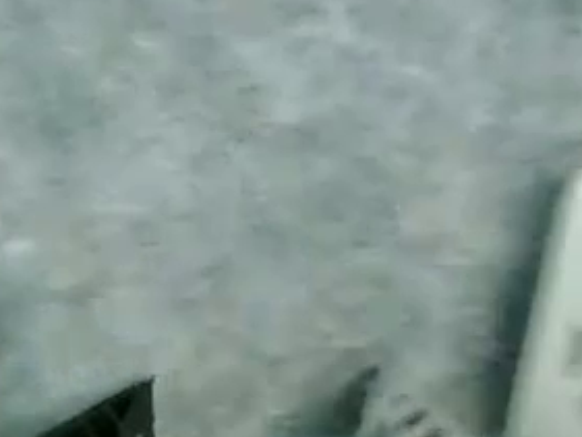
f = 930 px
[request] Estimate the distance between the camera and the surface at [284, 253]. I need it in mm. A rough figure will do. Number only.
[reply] 119
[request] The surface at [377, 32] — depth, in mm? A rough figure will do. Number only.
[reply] 110
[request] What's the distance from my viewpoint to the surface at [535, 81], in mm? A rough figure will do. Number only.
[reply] 113
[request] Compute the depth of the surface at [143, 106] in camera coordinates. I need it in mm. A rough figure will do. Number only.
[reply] 111
